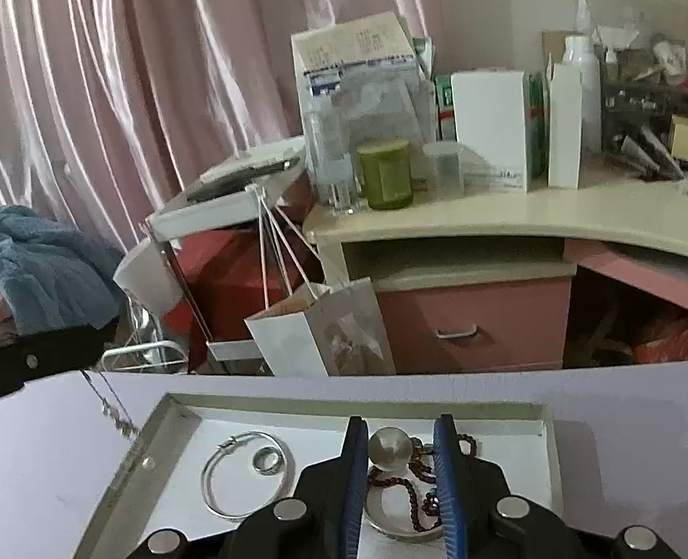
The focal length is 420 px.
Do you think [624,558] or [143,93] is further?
[143,93]

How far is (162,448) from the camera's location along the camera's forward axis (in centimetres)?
29.4

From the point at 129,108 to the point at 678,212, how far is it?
1.083 metres

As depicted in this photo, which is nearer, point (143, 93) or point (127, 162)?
point (143, 93)

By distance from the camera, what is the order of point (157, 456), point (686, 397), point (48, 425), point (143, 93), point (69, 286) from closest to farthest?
point (686, 397), point (157, 456), point (48, 425), point (143, 93), point (69, 286)

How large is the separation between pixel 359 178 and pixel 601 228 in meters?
0.353

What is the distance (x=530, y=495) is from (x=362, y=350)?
464 millimetres

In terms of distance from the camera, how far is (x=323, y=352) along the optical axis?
581 mm

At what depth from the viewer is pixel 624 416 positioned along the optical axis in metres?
0.222

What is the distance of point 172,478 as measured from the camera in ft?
0.897

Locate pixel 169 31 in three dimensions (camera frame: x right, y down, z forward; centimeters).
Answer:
(-42.6, -58.5, 79.8)

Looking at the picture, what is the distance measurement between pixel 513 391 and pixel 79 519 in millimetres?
363

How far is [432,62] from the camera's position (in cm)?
63.0

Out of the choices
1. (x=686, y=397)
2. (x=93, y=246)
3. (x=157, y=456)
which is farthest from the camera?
(x=93, y=246)

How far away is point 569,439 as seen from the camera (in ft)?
0.731

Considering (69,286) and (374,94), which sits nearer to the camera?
(374,94)

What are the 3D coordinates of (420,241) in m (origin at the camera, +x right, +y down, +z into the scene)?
(0.123, -0.063, 0.672)

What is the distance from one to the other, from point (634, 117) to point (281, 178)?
652 millimetres

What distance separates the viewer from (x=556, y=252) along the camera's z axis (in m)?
0.583

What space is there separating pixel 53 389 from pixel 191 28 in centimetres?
80.5

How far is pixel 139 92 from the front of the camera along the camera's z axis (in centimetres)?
82.3

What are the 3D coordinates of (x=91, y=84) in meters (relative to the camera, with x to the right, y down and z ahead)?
(-0.640, -0.496, 0.825)

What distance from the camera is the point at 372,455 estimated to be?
117 millimetres
